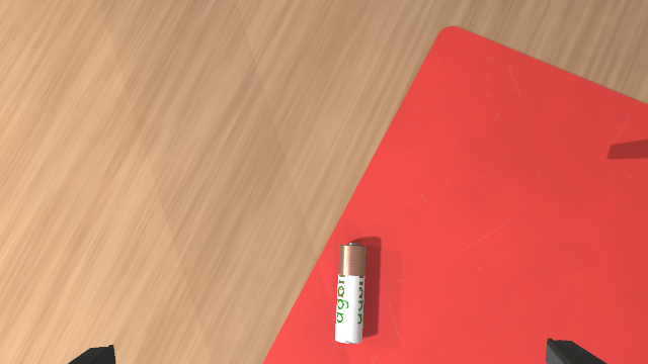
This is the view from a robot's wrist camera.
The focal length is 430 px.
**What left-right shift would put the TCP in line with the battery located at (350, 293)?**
Right: 0.012 m

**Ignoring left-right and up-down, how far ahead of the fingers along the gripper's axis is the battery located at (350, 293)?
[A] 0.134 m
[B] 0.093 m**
A

